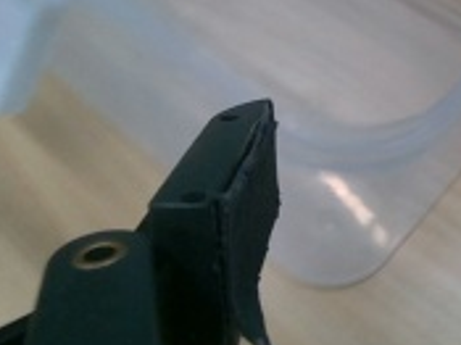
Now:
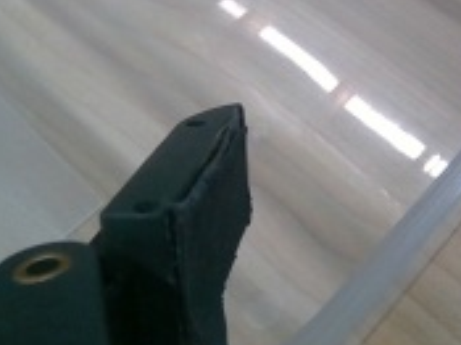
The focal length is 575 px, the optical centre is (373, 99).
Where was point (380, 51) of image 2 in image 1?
[397, 53]
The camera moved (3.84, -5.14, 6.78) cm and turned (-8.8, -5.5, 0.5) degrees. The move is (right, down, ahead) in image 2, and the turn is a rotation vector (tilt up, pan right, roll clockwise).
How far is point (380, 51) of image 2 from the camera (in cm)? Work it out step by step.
Same point in image 1: (397, 53)
Lens distortion: small
Without the rotation = (397, 53) rotated by (8.8, 5.5, -0.5) degrees = (453, -39)
Shift in y = -39 - 51 = -90 px
Pixels from centre = -39 - 99 = -138 px
Depth = (focal length * move down - pixels from centre * move ahead) / shift = (575 * (-5.14) - (-138) * 6.78) / (-90) = (-2955.5 - (-935.64)) / (-90) = -2019.86 / (-90) = 22.4 cm
